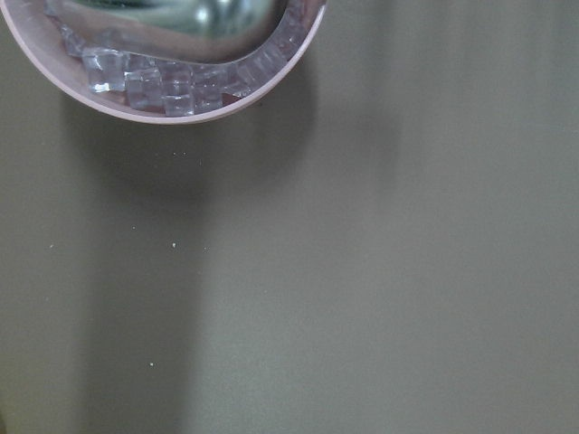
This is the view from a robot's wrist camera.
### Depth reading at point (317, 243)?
13.5 inches.

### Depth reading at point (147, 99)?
11.3 inches.

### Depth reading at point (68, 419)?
13.2 inches.

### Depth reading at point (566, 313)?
13.8 inches.

